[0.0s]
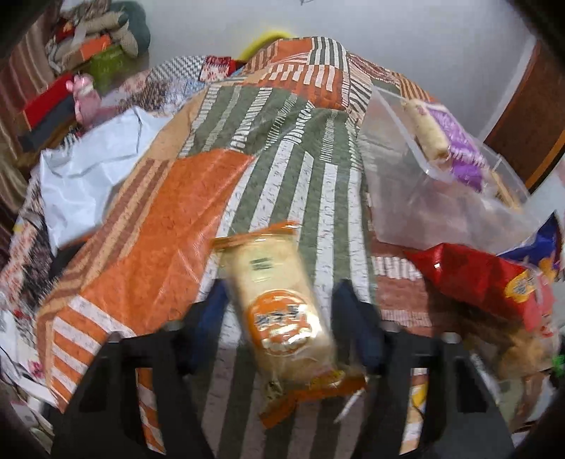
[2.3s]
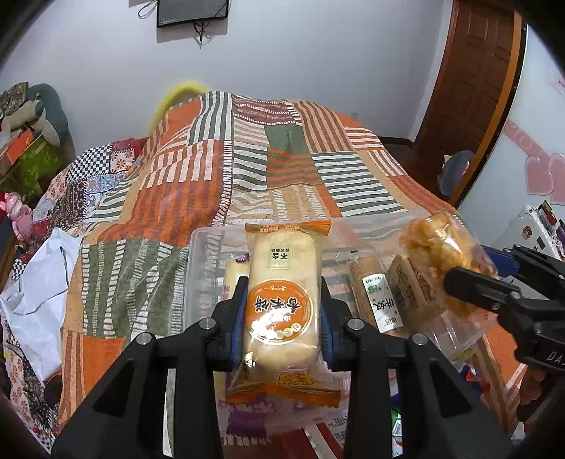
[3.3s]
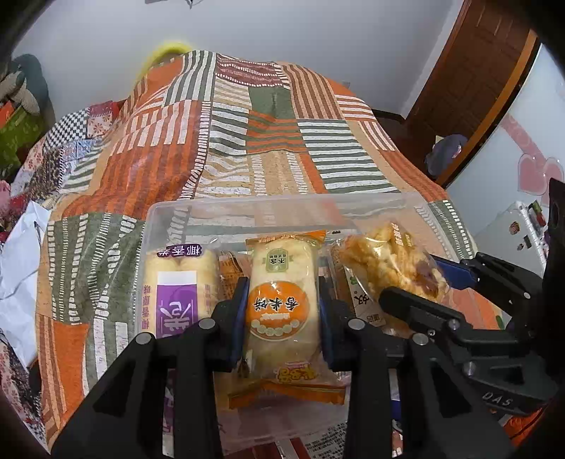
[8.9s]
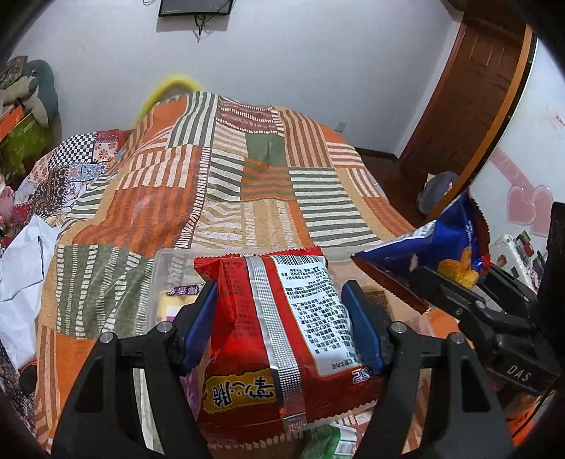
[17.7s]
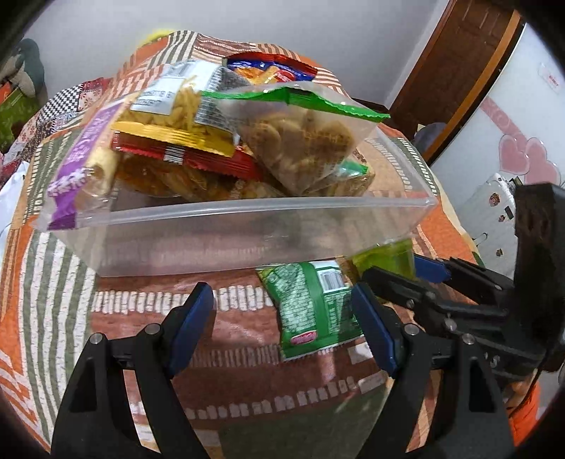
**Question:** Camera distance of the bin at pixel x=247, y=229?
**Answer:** 10.6cm.

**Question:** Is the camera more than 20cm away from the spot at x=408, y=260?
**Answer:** No.

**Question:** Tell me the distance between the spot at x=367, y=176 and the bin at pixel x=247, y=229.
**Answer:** 10.5cm.

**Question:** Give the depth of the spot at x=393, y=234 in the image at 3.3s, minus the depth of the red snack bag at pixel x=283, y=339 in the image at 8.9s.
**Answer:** 4.7cm.

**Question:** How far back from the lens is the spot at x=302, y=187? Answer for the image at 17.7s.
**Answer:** 12.6cm.

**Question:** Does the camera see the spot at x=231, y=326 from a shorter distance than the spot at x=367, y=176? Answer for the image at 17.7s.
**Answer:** Yes.

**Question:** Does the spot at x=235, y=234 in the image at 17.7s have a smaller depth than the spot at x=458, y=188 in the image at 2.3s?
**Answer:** Yes.

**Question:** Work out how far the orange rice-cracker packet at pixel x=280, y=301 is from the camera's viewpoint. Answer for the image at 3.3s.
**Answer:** 9.4cm.

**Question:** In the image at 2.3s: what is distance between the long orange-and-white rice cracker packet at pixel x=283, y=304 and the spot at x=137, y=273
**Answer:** 19.3cm.

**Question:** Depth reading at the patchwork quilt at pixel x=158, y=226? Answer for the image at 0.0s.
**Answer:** 17.0cm.

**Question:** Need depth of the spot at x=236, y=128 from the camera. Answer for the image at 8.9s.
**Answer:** 50.3cm.

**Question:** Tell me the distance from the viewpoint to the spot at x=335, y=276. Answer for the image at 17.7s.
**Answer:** 13.2cm.

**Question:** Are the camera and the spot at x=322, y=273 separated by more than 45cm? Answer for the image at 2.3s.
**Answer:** No.

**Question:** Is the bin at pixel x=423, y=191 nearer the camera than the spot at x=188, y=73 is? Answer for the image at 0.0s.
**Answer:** Yes.

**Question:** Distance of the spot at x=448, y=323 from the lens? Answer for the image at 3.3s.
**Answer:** 7.7cm.

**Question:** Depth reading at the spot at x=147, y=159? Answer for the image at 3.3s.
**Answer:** 27.9cm.

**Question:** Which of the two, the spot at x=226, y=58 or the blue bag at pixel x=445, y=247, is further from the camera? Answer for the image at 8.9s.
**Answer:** The spot at x=226, y=58.

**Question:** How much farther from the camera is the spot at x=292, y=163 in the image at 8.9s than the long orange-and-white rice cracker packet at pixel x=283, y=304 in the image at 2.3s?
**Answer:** 43.3cm.

